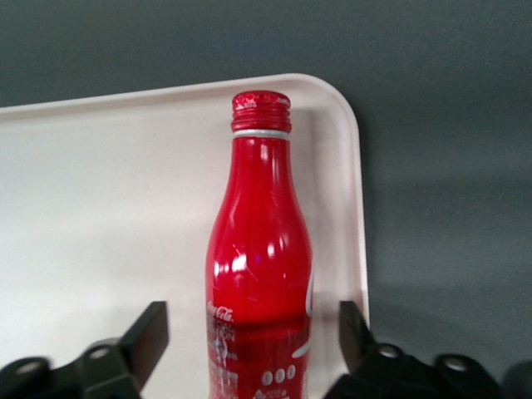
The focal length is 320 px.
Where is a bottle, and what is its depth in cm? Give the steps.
Location: (258, 233)
Opposite edges: (209, 244), (310, 244)
Apparent size = 310 − 209 = 101 px
Real size ≈ 4.9 cm
Distance = focal length × real size / apparent size = 320 × 4.9 / 101 = 15.5 cm
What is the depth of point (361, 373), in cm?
8.3
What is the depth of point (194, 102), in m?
0.187
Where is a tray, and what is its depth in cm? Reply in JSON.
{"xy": [100, 207], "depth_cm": 19.4}
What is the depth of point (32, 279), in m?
0.202
